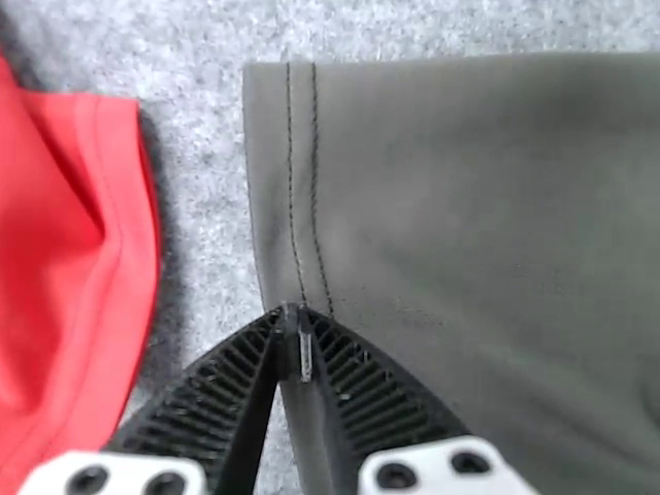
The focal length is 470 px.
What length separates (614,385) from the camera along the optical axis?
134mm

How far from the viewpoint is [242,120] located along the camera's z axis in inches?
5.35

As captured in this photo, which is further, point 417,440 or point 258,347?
point 258,347

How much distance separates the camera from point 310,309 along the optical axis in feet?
0.401

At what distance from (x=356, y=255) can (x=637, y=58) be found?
0.093m

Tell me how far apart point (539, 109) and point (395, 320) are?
0.233ft

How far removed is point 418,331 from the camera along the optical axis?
0.133 metres

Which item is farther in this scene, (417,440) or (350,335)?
(350,335)

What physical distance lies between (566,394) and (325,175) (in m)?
0.092

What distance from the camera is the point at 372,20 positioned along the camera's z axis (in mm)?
137

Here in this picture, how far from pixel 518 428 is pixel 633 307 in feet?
0.155

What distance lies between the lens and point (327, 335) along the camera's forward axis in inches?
4.42

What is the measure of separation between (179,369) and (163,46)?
0.094m

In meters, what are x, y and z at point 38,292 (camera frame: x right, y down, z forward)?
(-0.069, 0.013, 0.117)

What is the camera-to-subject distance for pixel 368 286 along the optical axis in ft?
0.435

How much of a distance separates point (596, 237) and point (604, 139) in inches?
1.09

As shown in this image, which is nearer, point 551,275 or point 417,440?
point 417,440

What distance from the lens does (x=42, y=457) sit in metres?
0.113

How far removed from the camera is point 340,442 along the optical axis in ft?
0.267

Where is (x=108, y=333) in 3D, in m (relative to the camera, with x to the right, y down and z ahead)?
(-0.054, 0.024, 0.121)

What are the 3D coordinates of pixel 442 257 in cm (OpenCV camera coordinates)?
(3.6, 0.4, 13.4)
